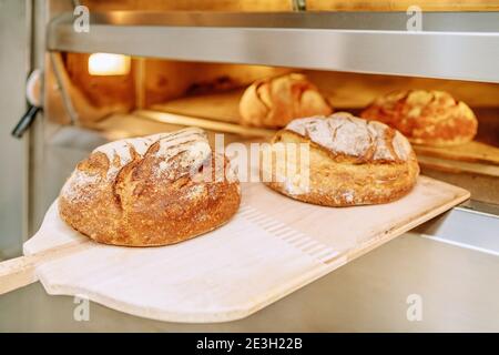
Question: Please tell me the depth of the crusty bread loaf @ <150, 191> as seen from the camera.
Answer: 110.2 centimeters

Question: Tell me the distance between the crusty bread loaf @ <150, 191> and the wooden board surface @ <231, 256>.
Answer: 14.7 centimeters

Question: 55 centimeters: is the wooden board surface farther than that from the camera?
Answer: yes

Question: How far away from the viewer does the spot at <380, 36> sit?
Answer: 122.9 centimeters

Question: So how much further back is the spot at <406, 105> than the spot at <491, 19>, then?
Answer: 39.1 centimeters

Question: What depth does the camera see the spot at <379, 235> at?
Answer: 114.0 centimeters

